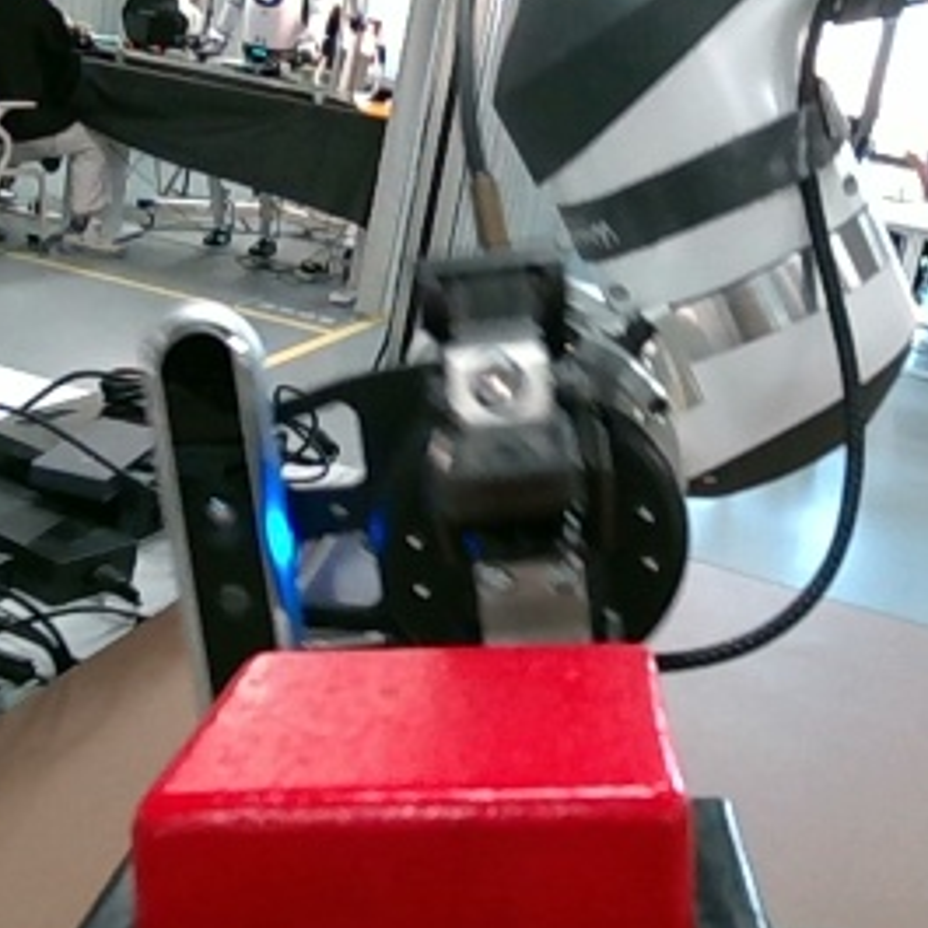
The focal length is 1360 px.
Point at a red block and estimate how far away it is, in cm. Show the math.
Position in the image: (421, 922)
Edges: (138, 913), (691, 913)
Span in the image = 691 - 138 = 553 px
Actual span ≈ 4.9 cm
Distance = focal length × actual span / span in the image = 1360 × 4.9 / 553 = 12.1 cm
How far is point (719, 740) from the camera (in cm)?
100.4
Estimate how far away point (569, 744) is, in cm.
13.3
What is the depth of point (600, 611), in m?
0.376
